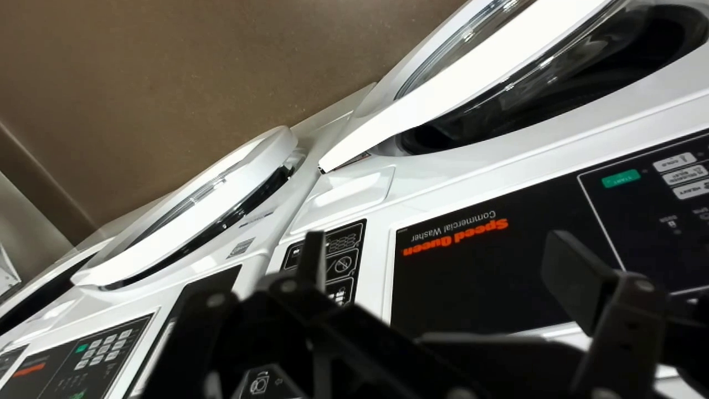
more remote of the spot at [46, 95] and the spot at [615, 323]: spot at [46, 95]
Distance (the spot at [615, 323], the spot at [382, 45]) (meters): 1.3
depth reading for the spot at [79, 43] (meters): 1.4
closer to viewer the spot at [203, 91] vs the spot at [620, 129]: spot at [620, 129]
